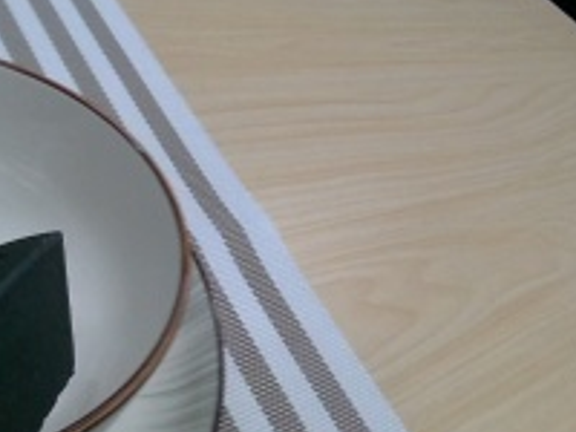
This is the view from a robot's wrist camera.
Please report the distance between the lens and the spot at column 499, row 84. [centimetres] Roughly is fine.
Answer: 47 centimetres
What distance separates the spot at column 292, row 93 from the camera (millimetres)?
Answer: 353 millimetres
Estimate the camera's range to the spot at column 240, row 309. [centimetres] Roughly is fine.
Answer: 24 centimetres
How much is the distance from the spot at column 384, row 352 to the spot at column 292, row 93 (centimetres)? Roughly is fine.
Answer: 16 centimetres
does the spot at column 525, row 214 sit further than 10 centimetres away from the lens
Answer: yes
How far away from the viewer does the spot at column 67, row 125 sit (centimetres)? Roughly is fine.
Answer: 17 centimetres
